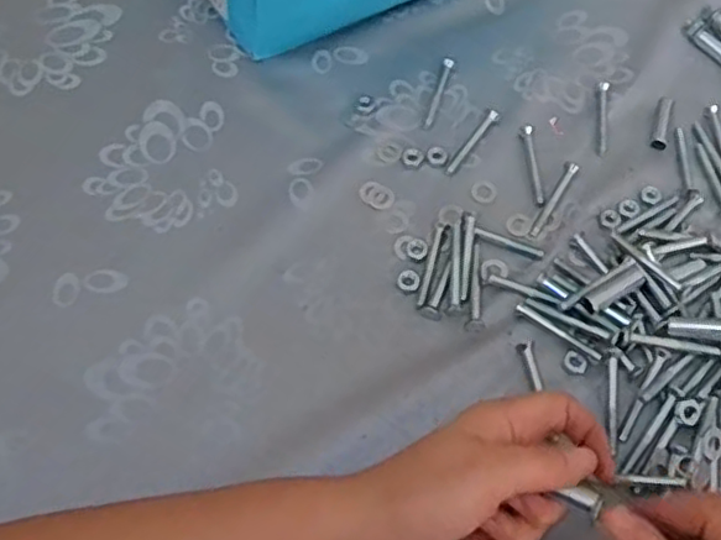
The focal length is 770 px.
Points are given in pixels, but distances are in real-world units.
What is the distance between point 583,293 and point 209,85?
0.931 feet

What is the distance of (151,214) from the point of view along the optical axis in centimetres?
48.1

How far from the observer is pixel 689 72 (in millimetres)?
517

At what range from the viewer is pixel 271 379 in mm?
435

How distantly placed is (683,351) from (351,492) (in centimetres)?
20.9

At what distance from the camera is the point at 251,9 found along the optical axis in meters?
0.504

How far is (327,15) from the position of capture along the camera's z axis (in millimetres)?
513

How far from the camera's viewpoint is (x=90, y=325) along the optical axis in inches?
17.76

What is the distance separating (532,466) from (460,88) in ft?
0.923

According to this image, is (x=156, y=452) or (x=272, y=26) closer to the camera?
(x=156, y=452)

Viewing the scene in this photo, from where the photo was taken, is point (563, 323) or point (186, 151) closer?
point (563, 323)

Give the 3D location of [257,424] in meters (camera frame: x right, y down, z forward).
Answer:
(-0.053, 0.081, 0.425)

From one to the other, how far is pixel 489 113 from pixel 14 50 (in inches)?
12.62

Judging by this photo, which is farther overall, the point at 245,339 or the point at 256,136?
the point at 256,136

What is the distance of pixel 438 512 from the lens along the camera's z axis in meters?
0.324

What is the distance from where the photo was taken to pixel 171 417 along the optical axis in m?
0.428

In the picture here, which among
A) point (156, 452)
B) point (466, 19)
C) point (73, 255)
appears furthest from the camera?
point (466, 19)

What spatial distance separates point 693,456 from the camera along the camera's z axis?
394 mm

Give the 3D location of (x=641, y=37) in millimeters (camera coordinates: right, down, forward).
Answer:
(206, -171, 537)

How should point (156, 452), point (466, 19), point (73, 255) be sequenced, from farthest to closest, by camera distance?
1. point (466, 19)
2. point (73, 255)
3. point (156, 452)

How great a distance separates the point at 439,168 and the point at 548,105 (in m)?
0.094

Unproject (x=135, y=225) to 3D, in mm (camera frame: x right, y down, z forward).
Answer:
(-132, -27, 480)

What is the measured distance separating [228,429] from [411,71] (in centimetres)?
26.7
